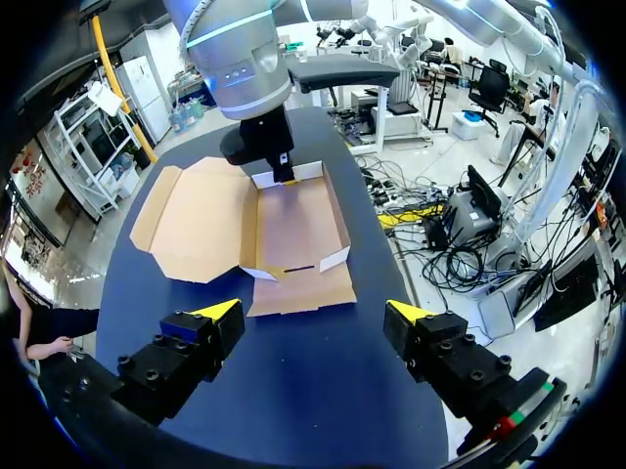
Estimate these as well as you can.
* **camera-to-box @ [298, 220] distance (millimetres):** 342
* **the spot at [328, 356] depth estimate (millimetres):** 219
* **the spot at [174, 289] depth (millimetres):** 291
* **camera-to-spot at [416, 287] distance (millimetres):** 879
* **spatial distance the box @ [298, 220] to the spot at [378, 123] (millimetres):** 1477
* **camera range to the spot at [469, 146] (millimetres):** 1683
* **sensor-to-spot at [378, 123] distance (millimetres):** 1443
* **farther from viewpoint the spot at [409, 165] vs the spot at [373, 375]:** spot at [409, 165]
